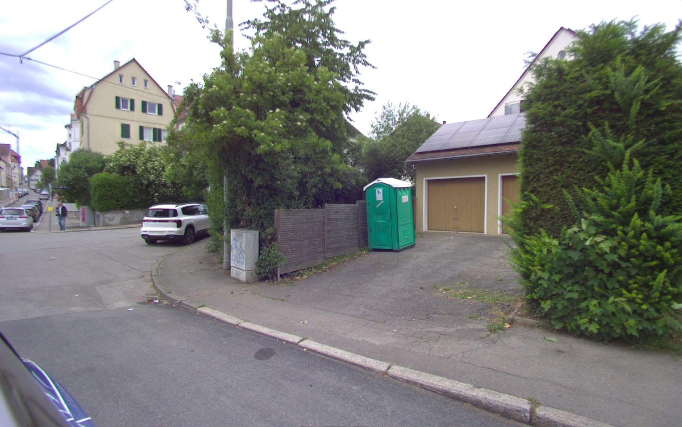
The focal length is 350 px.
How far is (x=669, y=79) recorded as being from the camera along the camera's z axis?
362cm

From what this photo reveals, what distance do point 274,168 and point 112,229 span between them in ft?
68.5

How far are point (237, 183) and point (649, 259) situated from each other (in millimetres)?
7130

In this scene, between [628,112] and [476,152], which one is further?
[476,152]

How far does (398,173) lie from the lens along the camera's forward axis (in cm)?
2179

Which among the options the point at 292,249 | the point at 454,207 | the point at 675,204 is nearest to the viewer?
the point at 675,204

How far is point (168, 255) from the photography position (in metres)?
12.2

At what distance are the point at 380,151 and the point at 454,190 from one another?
26.8ft

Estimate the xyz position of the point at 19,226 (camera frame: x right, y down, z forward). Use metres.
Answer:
(-21.15, 0.94, 23.66)

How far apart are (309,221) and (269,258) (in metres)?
1.68

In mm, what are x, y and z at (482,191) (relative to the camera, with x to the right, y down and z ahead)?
(5687, -770, 13681)

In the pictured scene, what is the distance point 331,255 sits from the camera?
967 cm

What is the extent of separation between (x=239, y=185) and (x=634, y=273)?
274 inches

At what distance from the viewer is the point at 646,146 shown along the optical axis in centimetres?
363

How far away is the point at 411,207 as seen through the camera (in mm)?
11193

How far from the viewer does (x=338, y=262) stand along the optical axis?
31.1ft

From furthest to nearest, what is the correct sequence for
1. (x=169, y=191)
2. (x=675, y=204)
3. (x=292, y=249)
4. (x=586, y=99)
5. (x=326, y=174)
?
(x=169, y=191)
(x=326, y=174)
(x=292, y=249)
(x=586, y=99)
(x=675, y=204)

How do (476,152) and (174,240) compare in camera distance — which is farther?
(174,240)

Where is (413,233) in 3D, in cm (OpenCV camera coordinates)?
(249, 67, 1128)

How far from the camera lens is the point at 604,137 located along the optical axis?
3893mm

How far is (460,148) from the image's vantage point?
46.0 feet

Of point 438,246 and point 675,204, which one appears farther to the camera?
point 438,246

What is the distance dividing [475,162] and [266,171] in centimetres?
912
